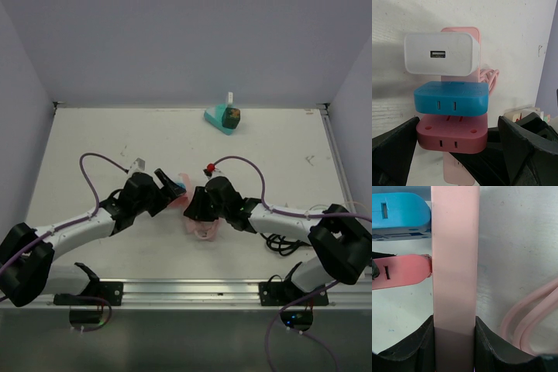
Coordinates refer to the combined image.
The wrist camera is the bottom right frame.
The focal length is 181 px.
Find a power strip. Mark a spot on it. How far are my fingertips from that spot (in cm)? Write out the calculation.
Where the fingertips would meet: pixel (455, 320), depth ~ 14.9 cm
Power strip: pixel (455, 255), depth ~ 10.4 cm
Forward = object depth - fingertip depth = 10.4 - 14.9 = -4.5 cm
Right of the fingertips ~ 0.0 cm
Down from the fingertips ~ -4.3 cm
Total distance = sqrt(forward**2 + right**2 + down**2) = sqrt((-4.5)**2 + 0.0**2 + (-4.3)**2) = 6.2 cm
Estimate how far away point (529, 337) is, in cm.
17.3
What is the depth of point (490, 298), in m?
0.189
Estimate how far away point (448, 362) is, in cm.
11.8
